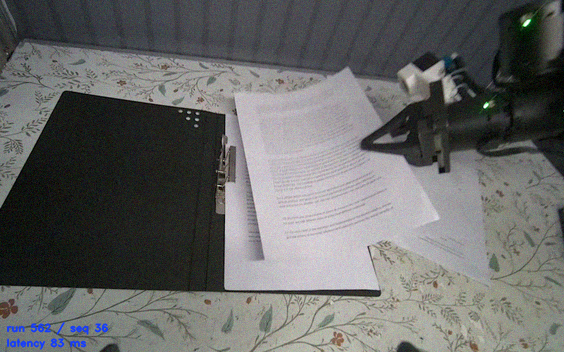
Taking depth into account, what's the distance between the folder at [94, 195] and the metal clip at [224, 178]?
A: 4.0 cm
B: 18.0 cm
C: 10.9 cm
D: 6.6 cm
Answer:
B
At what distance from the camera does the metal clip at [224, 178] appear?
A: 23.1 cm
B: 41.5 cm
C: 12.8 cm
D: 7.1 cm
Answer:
B
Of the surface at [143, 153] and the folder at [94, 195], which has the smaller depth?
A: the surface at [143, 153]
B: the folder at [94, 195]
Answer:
B
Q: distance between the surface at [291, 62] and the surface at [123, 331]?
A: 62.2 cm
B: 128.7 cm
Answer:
A
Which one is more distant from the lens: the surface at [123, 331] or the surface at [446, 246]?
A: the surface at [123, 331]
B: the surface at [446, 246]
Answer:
B
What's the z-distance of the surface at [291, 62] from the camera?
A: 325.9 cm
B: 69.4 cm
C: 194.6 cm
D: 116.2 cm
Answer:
B
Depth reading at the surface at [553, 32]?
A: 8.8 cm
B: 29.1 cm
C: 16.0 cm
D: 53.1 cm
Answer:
B
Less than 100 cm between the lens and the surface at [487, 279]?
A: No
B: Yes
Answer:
B
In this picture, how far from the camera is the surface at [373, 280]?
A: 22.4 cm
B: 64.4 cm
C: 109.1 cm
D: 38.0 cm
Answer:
D
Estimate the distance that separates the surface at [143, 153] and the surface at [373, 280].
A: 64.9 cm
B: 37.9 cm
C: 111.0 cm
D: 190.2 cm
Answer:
B
